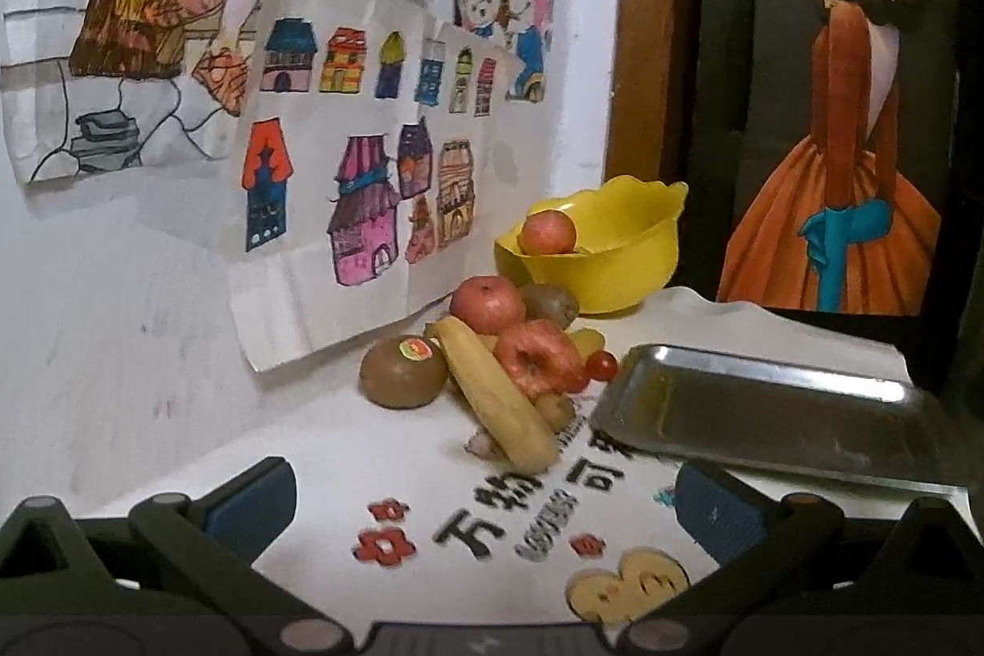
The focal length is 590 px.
Q: Is the banana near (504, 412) farther from the camera than the yellow bowl near (629, 246)? Answer farther if so, closer if not.
A: closer
Q: Would a person carrying the yellow bowl near (629, 246) over to the kiwi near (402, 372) have to move it toward the right or the left side of the photo?
A: left
Q: With respect to the metal tray near (673, 401), is the banana on the right or the left as seen in the photo?
A: left
